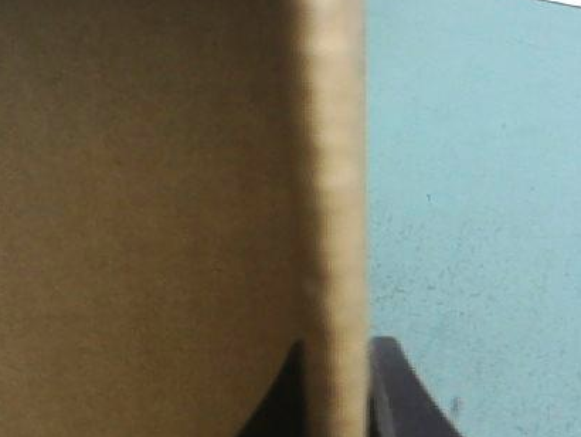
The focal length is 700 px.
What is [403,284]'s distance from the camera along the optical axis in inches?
18.28

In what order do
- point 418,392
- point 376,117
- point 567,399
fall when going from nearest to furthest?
point 418,392 → point 567,399 → point 376,117

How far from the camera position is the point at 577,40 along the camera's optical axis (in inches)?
22.45

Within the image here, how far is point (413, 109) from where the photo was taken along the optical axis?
53.6 centimetres

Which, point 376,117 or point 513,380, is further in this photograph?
point 376,117

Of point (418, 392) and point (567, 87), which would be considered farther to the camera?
point (567, 87)

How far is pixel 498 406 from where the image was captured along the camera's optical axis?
0.424m

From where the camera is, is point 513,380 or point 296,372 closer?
point 296,372

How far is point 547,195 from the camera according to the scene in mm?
498

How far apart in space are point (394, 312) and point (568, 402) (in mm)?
119

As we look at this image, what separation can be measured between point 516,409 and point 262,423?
1.221ft

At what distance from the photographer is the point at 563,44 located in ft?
1.864

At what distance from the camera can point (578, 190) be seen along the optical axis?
499 mm

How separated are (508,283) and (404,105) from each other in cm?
16.1

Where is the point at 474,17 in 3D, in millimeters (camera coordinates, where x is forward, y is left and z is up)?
(583, -155, 170)

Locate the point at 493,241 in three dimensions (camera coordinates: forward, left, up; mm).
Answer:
(480, -141, -16)

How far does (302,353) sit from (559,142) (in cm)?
46.2

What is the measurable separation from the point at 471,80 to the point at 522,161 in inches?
3.24

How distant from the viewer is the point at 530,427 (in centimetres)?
41.8

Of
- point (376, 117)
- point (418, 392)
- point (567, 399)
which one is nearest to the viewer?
point (418, 392)

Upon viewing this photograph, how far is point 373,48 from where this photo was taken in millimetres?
565

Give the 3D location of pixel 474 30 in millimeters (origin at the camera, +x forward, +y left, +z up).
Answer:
(575, -153, 157)
